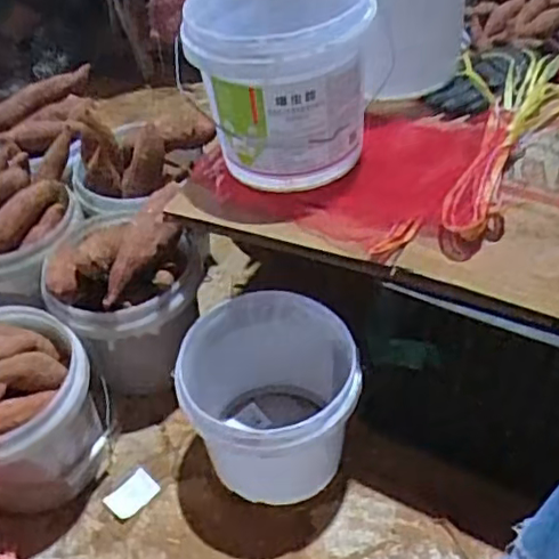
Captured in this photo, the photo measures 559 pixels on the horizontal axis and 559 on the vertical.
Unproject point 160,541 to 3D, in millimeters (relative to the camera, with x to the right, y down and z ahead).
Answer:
(-149, 327, 843)

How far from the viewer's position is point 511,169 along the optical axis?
83.4cm

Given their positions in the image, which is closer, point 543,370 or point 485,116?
point 543,370

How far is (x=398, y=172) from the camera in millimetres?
852

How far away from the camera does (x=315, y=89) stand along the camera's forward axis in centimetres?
75.4

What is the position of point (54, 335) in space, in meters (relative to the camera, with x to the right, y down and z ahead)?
(-0.298, 0.075, 0.897)

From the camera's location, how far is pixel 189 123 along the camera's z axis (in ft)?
3.709

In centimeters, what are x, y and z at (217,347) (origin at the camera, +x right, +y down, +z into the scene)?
(-8.1, 8.8, 89.0)

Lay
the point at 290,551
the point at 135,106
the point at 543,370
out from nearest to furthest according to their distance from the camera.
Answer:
the point at 543,370
the point at 290,551
the point at 135,106

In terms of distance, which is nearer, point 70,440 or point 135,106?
point 70,440

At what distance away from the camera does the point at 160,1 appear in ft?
5.946

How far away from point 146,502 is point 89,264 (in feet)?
1.054

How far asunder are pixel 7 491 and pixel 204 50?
567 mm

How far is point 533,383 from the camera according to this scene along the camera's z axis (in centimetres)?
73.5

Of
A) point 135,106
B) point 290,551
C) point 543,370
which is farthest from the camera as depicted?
point 135,106

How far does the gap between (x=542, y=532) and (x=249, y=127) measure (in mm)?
506

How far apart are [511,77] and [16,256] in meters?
0.720

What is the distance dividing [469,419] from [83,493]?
1.666 ft

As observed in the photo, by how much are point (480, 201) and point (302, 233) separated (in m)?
0.197

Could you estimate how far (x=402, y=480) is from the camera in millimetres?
896

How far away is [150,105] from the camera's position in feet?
5.845

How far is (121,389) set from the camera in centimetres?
99.3

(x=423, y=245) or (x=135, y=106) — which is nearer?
(x=423, y=245)
